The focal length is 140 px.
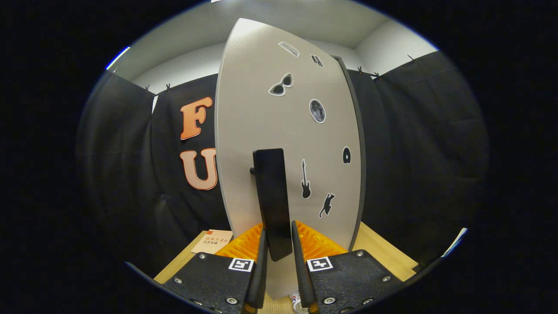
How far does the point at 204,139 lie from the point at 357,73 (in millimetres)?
1292

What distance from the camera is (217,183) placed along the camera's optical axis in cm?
79.6

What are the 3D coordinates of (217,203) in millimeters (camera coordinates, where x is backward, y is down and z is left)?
(-802, 331, 390)

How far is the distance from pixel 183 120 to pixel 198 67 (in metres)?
0.633

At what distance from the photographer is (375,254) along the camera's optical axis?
410 millimetres

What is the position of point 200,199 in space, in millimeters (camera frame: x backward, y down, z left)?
(-810, 320, 523)

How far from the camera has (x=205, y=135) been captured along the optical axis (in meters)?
0.794

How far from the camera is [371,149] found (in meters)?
0.865

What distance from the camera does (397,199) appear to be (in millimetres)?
816

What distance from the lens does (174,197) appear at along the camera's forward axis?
2.629ft

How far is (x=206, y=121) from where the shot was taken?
0.794 m

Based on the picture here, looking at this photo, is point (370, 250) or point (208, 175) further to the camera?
point (208, 175)

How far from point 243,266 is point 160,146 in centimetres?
116.1

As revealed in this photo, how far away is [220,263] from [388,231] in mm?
1448

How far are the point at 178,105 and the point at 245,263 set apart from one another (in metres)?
1.174

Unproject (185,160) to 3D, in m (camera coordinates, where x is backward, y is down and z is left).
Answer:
(-0.808, 0.020, 0.620)

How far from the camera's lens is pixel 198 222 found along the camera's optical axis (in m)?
0.815

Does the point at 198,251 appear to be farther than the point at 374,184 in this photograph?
No

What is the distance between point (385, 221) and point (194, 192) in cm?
150.4

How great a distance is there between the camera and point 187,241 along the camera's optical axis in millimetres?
772

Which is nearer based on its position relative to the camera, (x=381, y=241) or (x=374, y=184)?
(x=381, y=241)
